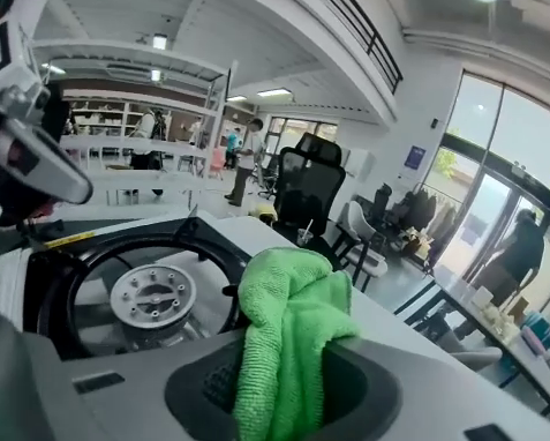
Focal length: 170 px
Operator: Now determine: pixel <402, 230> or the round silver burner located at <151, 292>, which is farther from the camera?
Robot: Pixel <402, 230>
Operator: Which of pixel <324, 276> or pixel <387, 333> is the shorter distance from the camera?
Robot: Pixel <324, 276>
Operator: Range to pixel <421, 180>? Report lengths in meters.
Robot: Approx. 2.63 m
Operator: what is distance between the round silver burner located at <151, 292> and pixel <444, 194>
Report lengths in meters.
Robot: Approx. 3.98 m
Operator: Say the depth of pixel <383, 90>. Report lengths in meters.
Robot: Approx. 2.32 m
